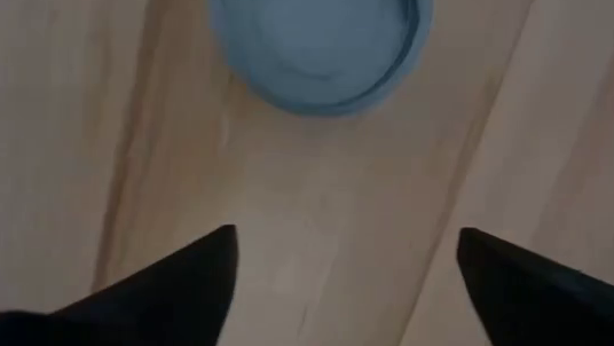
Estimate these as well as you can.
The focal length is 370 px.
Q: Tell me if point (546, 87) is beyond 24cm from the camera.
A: No.
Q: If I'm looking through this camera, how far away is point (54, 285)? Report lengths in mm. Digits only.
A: 151
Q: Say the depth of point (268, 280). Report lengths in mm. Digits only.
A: 167
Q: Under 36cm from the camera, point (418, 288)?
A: Yes.
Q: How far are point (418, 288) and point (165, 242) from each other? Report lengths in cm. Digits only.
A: 12.1
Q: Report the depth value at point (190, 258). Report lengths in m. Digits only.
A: 0.081
